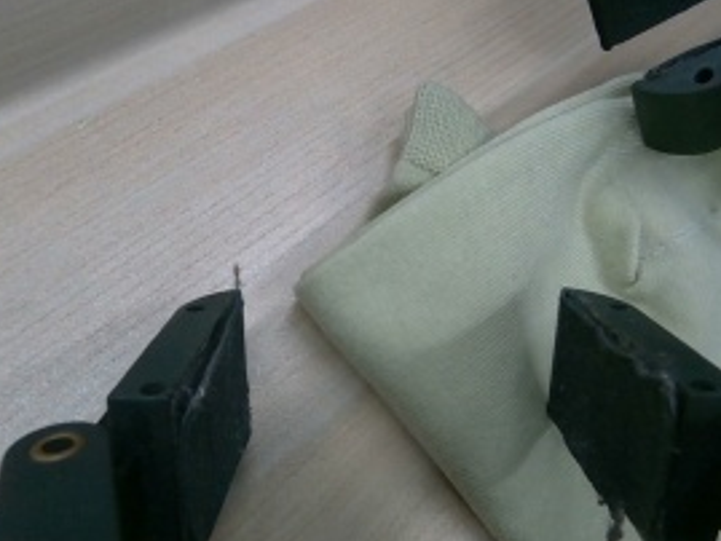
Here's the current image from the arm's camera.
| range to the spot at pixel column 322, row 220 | 12.8 cm |
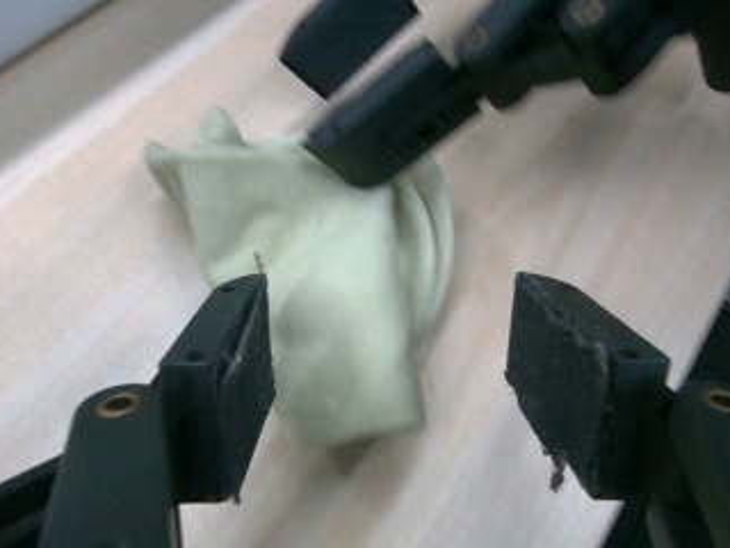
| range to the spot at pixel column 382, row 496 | 12.9 cm |
